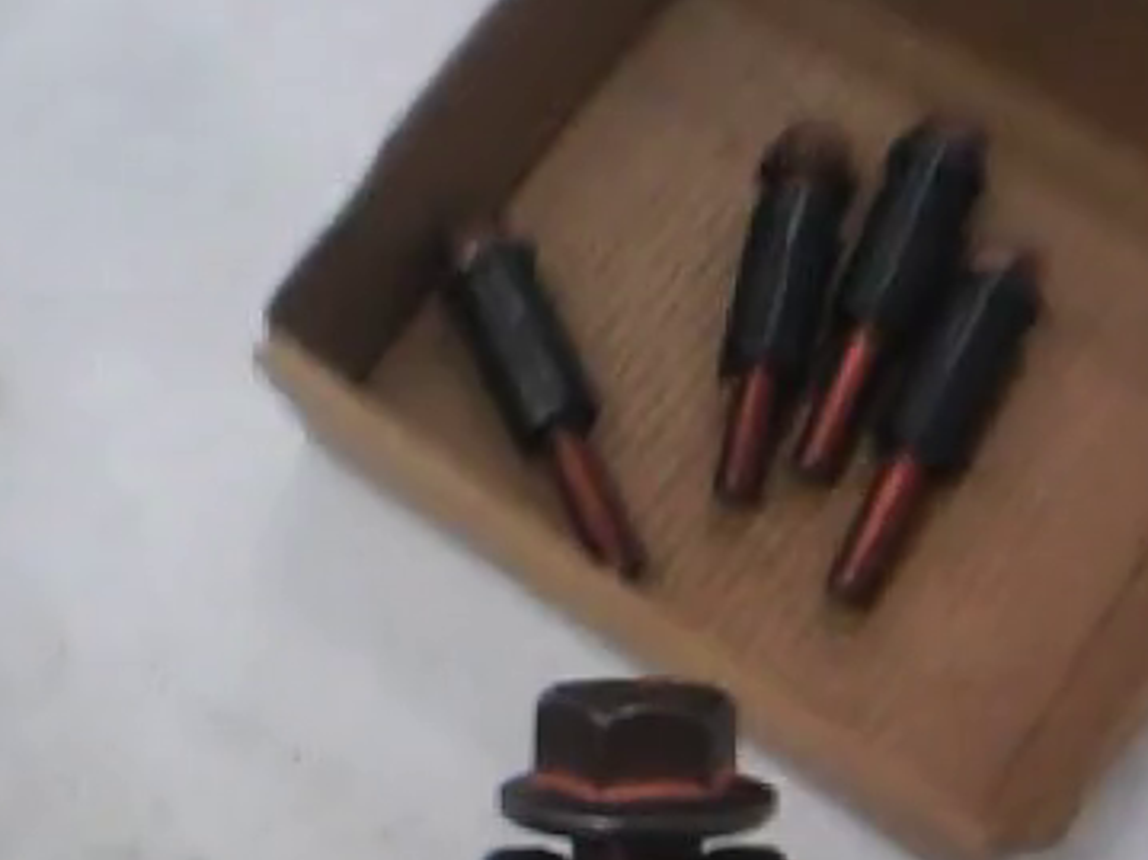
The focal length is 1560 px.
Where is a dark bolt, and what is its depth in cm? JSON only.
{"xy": [912, 231], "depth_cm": 30.2}
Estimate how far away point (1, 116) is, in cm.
33.0
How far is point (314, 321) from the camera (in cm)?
28.7
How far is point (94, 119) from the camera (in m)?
0.330
